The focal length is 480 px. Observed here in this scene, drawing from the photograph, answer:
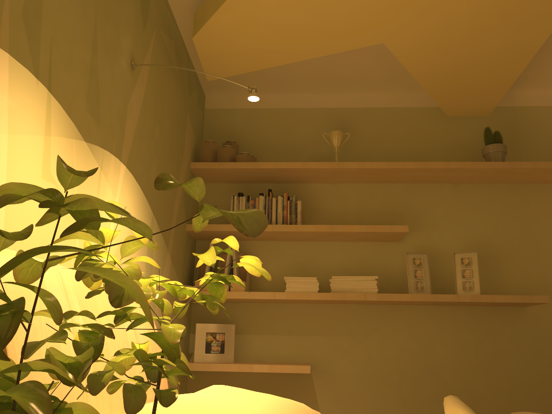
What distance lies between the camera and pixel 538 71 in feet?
10.1

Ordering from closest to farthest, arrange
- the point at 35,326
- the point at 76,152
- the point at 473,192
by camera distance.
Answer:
the point at 35,326 → the point at 76,152 → the point at 473,192

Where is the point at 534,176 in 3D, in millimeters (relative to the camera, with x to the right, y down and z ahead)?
(1631, -196, 3016)

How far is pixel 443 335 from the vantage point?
9.62ft

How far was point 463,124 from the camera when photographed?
3.30 metres

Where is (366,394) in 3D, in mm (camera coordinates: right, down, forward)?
(541, 1126, 2865)

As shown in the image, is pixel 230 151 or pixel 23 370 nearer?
pixel 23 370

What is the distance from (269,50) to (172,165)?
80cm

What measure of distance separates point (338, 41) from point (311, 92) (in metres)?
0.99

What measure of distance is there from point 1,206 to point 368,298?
8.35 ft

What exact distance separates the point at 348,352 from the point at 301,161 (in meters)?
1.28

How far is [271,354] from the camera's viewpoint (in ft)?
9.70

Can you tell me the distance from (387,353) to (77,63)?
2.35 metres

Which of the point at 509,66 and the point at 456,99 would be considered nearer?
the point at 509,66

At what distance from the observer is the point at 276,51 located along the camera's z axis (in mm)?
2483

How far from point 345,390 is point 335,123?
69.0 inches

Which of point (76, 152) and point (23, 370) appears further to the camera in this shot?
point (76, 152)

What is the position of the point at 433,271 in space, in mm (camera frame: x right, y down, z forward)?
(1002, 413, 3039)

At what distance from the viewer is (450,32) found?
2.30 m

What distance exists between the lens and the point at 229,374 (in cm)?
294

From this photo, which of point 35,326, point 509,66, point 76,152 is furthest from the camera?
point 509,66

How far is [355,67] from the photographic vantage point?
10.0 ft

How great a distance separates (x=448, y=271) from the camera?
3.03 meters
